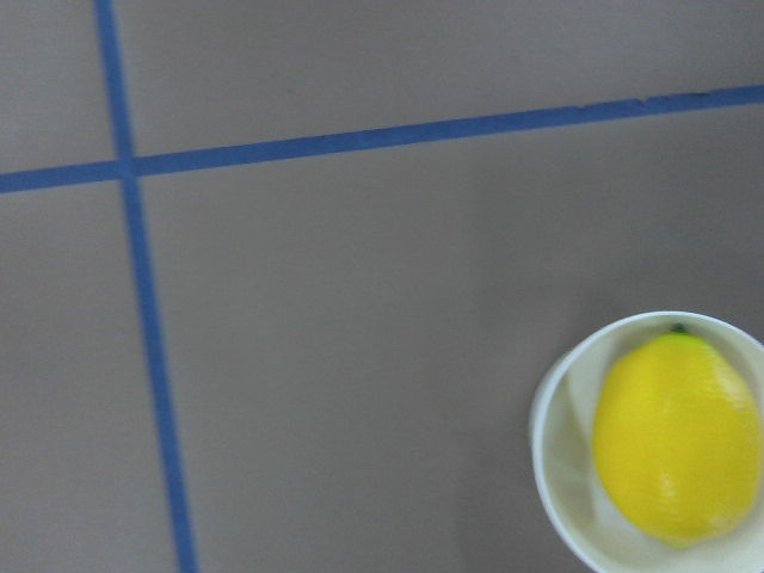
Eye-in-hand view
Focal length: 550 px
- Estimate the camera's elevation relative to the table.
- 28.0 centimeters
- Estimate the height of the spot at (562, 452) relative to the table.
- 1.5 centimeters
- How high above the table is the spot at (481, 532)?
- 0.0 centimeters
